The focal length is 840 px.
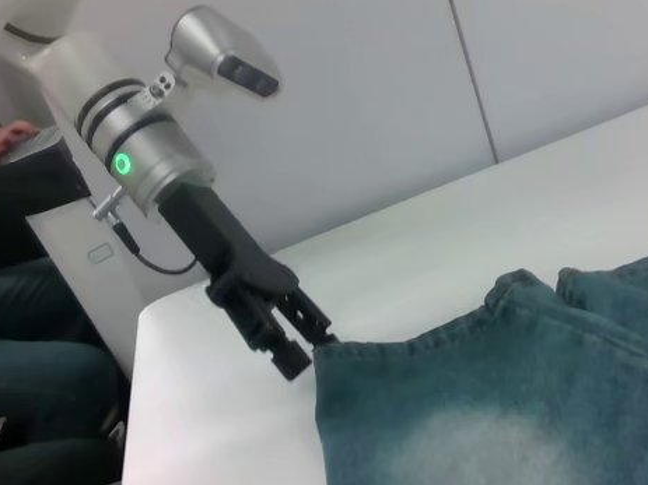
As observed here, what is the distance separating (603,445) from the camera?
41.0cm

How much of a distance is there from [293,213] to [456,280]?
270mm

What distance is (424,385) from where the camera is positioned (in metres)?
0.521

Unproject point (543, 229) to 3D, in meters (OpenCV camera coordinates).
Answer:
(0.176, -0.010, 0.675)

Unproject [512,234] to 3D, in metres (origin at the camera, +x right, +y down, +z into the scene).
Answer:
(0.155, -0.007, 0.692)

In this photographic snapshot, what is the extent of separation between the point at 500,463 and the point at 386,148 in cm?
48.6

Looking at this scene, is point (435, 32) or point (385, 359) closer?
point (385, 359)

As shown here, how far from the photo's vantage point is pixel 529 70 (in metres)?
0.862

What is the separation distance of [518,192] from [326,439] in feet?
1.206

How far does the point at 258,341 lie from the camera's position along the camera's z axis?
528mm

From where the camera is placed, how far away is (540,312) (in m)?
0.533

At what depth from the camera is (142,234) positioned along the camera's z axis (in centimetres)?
86.7

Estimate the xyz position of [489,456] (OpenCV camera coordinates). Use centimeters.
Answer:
(8.5, 11.0, 43.4)

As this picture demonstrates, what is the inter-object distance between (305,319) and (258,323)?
0.061m

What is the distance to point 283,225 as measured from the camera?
87.5cm

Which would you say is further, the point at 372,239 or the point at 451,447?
the point at 372,239

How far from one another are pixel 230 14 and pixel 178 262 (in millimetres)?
255

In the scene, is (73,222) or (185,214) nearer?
(185,214)

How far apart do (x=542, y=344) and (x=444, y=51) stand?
0.418m

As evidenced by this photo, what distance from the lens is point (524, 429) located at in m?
0.443

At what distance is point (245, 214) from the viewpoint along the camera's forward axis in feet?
2.829
